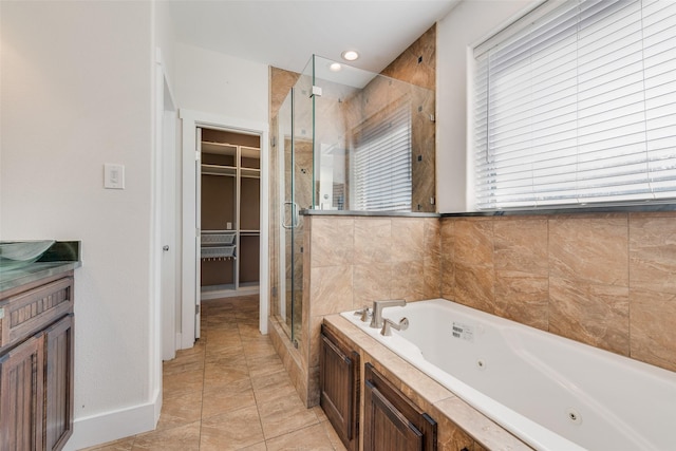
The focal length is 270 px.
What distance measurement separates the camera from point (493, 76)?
1881mm

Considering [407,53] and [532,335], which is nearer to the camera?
[532,335]

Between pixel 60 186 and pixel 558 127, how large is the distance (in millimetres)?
2611

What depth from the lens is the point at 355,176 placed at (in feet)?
8.52

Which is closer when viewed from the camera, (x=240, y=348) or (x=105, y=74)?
(x=105, y=74)

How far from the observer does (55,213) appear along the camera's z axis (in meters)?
1.34

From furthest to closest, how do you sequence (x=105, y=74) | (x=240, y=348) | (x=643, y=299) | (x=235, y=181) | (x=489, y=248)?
(x=235, y=181) > (x=240, y=348) > (x=489, y=248) > (x=105, y=74) > (x=643, y=299)

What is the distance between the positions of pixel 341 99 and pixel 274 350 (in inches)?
92.4

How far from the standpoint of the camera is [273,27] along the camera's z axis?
2391 mm

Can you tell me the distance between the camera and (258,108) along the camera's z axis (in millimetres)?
2887

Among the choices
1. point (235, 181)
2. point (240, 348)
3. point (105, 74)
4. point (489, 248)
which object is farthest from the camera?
point (235, 181)

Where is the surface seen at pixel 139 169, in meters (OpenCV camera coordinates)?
(-1.06, -0.30, 1.47)

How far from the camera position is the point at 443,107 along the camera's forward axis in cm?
223

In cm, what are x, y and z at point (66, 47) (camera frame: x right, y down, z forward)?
(-134, -88, 135)

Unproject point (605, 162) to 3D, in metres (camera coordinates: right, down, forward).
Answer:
(1.30, -0.31, 1.33)

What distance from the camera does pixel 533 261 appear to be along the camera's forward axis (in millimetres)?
1553

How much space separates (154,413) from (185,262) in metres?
1.31

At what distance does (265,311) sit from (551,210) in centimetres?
253

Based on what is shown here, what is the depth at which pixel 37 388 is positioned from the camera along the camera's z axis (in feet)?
3.47

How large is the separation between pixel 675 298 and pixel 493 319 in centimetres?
76

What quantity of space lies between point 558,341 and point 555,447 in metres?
0.85

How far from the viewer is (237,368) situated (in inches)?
84.6

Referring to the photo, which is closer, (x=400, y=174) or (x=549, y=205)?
(x=549, y=205)
